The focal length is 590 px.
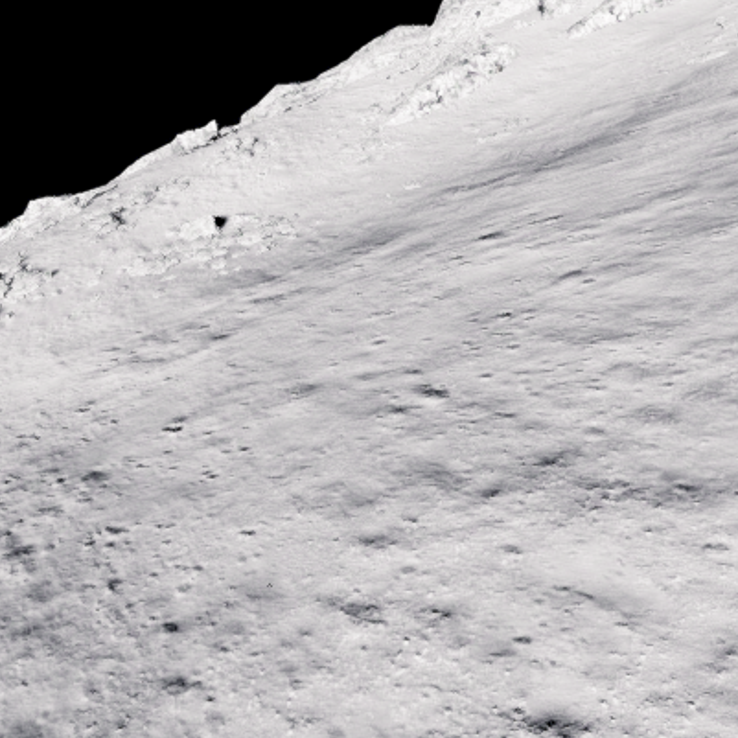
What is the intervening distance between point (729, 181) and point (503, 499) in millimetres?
14166

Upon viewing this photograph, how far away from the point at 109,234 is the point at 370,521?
35.3 meters

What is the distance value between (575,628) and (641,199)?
52.5 ft

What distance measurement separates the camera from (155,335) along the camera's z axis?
2704cm

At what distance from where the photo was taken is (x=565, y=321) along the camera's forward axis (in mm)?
15720

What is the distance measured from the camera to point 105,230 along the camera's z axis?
128 feet

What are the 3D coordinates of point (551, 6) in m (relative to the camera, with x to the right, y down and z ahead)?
(15.09, -30.56, 48.90)

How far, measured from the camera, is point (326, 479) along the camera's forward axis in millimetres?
13223

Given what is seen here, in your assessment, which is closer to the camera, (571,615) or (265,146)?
(571,615)

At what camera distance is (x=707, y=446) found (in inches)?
436

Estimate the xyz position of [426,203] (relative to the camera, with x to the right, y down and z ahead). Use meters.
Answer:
(2.93, -9.01, 31.52)

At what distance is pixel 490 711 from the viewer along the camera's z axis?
829 centimetres

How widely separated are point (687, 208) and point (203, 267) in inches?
932

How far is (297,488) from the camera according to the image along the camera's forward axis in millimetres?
13241

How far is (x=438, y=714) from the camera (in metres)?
8.41

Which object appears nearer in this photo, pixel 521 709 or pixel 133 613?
pixel 521 709

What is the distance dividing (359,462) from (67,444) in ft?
38.5

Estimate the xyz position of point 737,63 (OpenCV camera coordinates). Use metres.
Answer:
(19.60, -16.59, 32.71)

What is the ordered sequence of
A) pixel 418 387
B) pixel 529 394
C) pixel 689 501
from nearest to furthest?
pixel 689 501 → pixel 529 394 → pixel 418 387

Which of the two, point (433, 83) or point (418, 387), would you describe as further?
point (433, 83)

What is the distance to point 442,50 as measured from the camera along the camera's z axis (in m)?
53.9

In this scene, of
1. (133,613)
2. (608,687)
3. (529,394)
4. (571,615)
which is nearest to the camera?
(608,687)

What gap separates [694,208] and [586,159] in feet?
34.6
